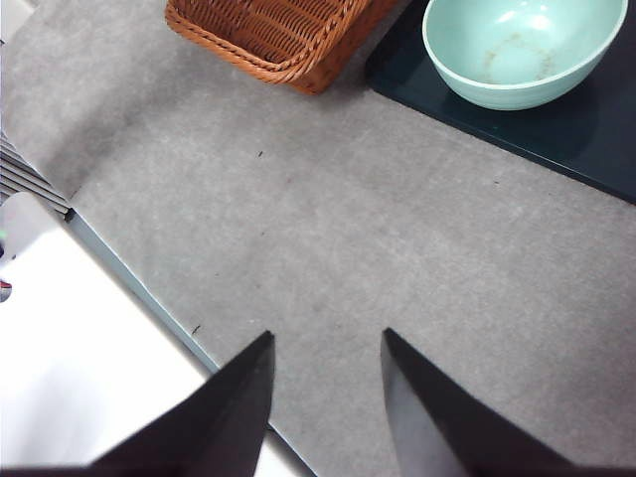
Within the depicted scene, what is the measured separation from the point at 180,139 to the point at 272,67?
145 millimetres

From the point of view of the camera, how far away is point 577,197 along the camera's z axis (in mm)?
291

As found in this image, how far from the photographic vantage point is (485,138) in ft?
1.065

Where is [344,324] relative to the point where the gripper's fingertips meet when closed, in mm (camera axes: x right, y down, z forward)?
(12, 32, 190)

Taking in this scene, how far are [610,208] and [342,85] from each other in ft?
0.747

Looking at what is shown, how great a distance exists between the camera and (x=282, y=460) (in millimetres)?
289

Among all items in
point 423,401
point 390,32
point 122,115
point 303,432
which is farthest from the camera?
point 122,115

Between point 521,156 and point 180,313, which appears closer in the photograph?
point 521,156

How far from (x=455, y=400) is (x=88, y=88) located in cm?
56.5

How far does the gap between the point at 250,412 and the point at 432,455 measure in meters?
0.038

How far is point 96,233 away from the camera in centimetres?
43.0

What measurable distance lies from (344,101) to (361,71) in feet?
0.107

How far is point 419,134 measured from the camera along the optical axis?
34.8 cm

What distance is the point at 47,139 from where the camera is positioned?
51.2 centimetres

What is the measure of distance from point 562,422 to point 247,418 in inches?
8.82

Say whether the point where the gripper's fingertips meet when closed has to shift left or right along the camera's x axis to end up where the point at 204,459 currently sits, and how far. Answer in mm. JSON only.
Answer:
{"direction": "left", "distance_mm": 20}

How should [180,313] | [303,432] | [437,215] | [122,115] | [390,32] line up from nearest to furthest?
[303,432]
[437,215]
[180,313]
[390,32]
[122,115]

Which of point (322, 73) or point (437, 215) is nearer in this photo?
point (437, 215)

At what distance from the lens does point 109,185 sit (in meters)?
0.448

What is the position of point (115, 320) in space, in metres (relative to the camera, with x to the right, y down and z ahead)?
(-0.179, 0.071, 0.383)

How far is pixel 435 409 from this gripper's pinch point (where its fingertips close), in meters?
0.046

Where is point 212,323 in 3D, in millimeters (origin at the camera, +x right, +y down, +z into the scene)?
(-89, 67, 350)

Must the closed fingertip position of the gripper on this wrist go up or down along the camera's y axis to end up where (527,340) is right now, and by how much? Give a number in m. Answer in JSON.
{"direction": "down", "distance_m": 0.032}

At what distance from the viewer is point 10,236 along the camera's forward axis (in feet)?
1.540

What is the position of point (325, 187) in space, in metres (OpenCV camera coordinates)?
(0.000, -0.040, 0.360)

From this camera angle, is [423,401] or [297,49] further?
[297,49]

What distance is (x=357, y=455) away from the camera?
0.917 ft
